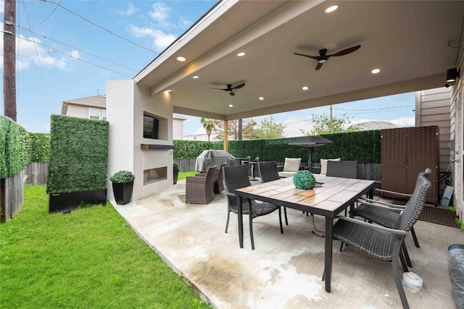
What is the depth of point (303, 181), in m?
2.65
